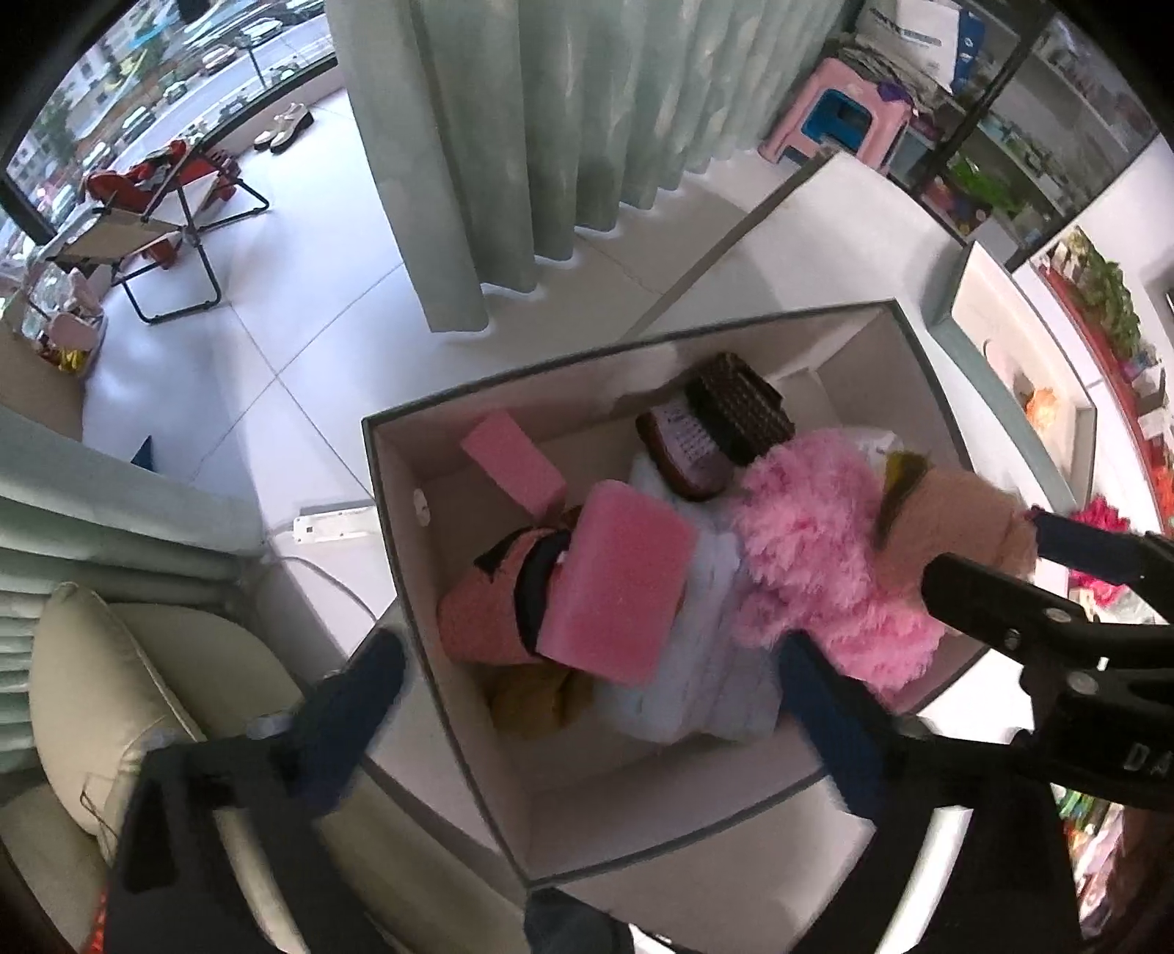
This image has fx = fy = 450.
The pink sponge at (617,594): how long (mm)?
64
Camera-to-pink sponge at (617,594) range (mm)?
151
